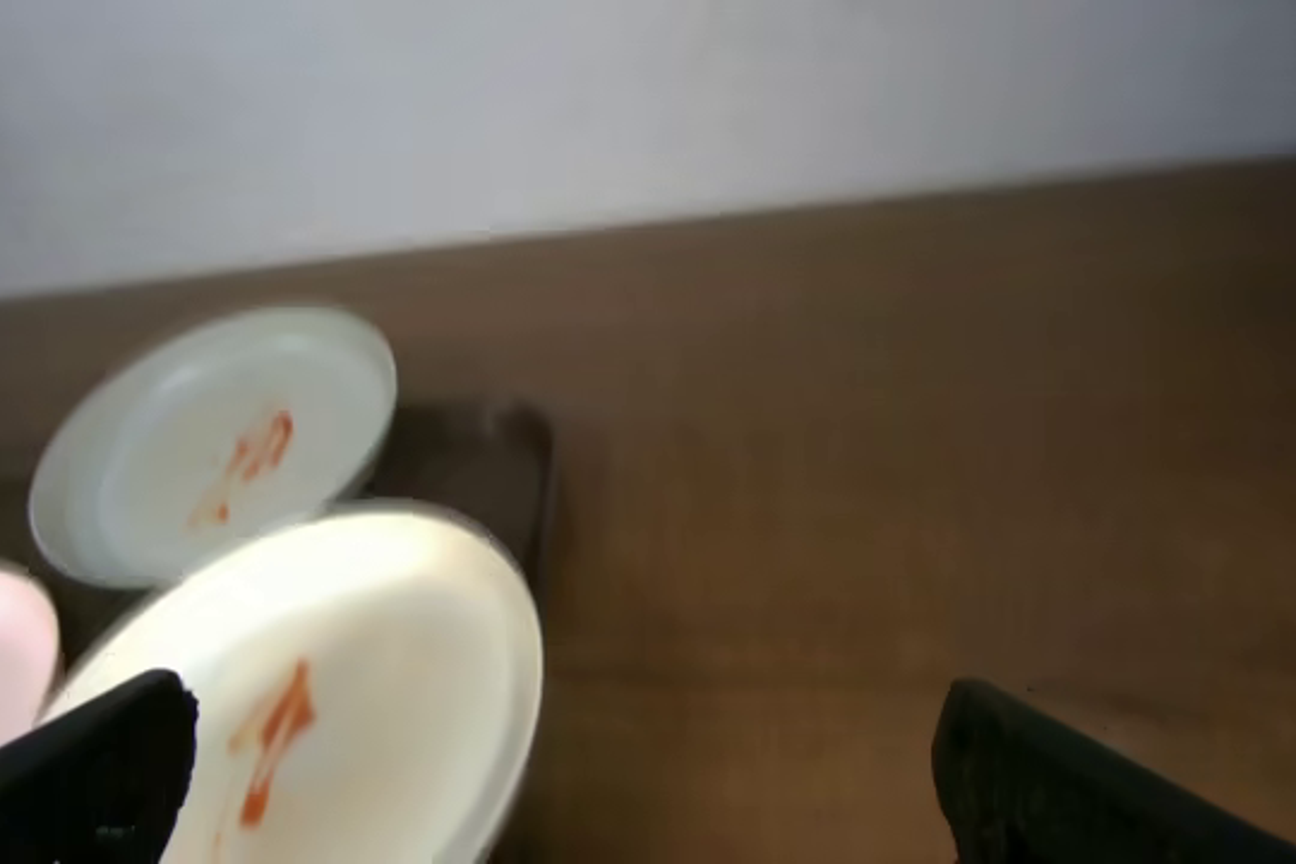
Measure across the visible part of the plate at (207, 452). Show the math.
True size ≈ 18.5 cm
Edges: (32, 525), (391, 358)
Apparent size = √((391 − 32)² + (525 − 358)²) = 396 px
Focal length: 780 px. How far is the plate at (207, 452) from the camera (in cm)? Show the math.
Depth = focal length × true size / apparent size = 780 × 18.5 / 396 = 36.4 cm
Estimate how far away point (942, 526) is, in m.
0.302
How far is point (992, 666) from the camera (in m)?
0.251
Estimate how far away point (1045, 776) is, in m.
0.073
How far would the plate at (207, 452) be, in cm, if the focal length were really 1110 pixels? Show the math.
Depth = focal length × true size / apparent size = 1110 × 18.5 / 396 = 51.9 cm
